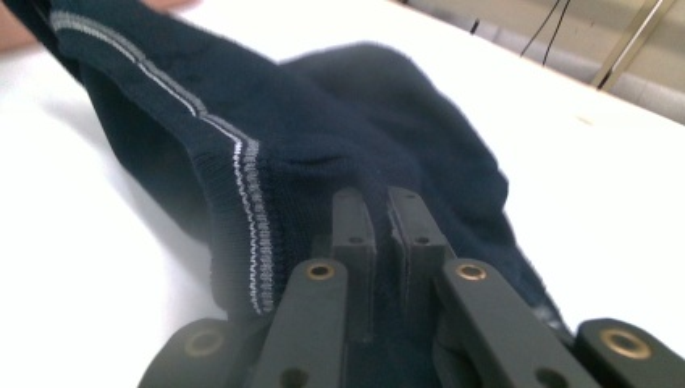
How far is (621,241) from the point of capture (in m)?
0.223

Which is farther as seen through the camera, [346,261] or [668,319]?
[668,319]

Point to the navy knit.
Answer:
(323, 122)

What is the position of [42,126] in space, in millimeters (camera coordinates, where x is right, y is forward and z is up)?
(-239, 278, 53)

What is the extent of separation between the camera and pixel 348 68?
288 millimetres

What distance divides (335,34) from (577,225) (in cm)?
30.2

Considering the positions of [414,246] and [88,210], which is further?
[88,210]

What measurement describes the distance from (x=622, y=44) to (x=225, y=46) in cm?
142.1

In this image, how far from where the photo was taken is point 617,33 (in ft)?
3.700

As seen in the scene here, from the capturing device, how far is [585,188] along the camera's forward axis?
9.93 inches

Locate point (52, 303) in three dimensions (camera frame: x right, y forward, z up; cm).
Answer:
(-15.6, 18.8, -5.9)

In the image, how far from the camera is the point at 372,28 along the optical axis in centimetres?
40.3

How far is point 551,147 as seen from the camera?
10.99 inches

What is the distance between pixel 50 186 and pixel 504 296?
290 mm

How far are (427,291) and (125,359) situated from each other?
0.544ft

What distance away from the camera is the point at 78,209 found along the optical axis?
0.746 ft

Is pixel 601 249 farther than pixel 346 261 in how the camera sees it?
Yes

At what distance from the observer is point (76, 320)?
182 mm
